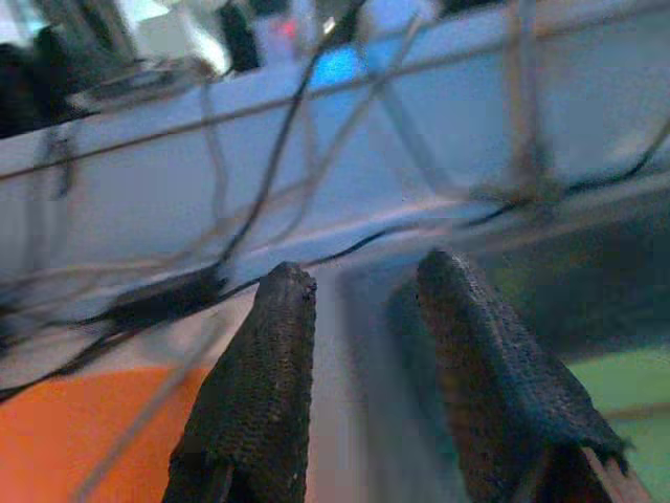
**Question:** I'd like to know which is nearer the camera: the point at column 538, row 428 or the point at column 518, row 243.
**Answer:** the point at column 538, row 428

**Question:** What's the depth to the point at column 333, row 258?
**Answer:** 0.528 metres

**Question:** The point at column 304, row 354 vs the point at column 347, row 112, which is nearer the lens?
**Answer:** the point at column 304, row 354

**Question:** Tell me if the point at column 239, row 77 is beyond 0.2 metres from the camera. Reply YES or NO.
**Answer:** YES

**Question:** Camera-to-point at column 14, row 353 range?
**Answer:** 0.501 metres

